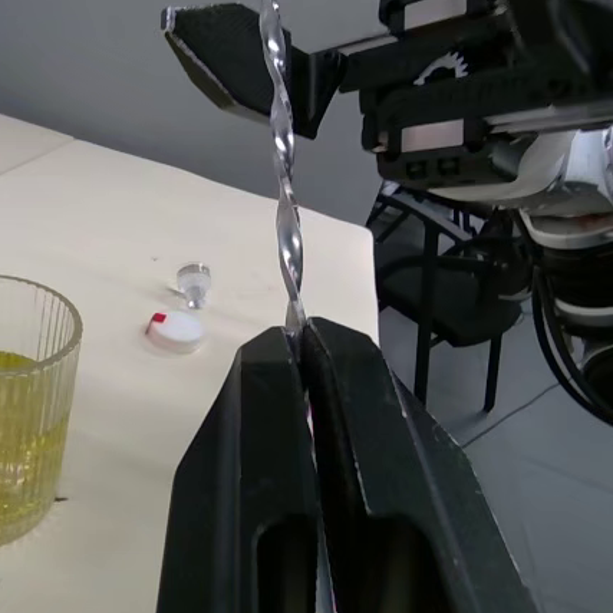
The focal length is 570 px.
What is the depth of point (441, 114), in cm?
16.2
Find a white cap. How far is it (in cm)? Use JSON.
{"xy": [177, 332], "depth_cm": 39.5}
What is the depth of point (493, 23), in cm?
15.5
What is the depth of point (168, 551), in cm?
6.1
